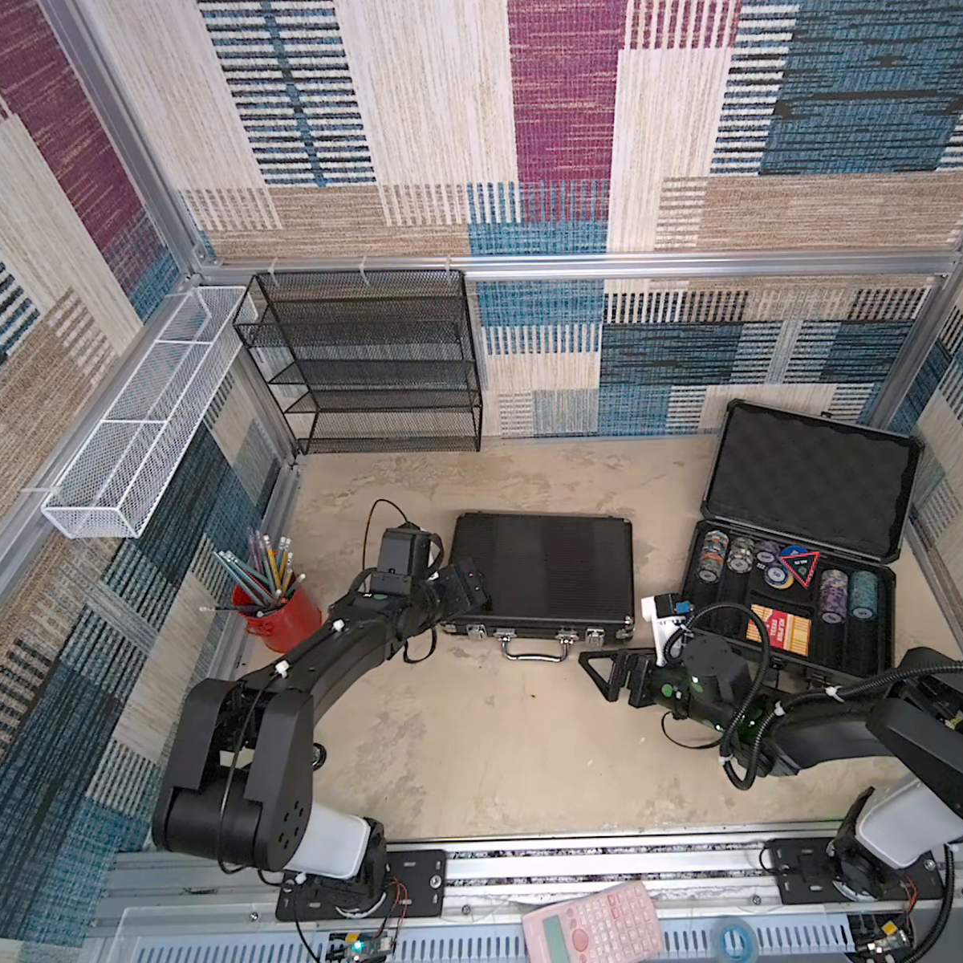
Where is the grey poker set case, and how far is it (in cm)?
(798, 535), 101.2 cm
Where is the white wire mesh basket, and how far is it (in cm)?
(115, 483), 71.7 cm
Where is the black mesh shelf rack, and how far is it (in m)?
(355, 361), 1.116 m
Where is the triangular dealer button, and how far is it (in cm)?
(802, 566), 100.0 cm
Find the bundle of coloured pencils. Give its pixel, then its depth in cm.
(266, 576), 89.9 cm
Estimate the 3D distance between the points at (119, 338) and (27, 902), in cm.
65.6
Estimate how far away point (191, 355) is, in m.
0.88
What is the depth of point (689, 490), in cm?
114.3
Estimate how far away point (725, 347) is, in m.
1.12
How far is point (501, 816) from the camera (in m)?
0.80
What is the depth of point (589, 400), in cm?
120.4
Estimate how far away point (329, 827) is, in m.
0.57
